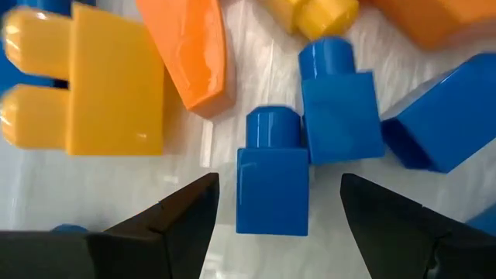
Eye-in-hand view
If the image were spun half a turn in its own plane, would the blue block at (438, 125) lie to the left or right of the small blue one-stud plastic brick at (273, 159)?
Left.
Sliding the yellow block at (104, 120) straight sideways in the image until it meets the blue block at (438, 125), which direction would it travel: left or right?
Right.
Seen from in front of a backlit sign showing this photo, does the yellow block at (104, 120) appear to the left or right of the small blue one-stud plastic brick at (273, 159)?
Left.
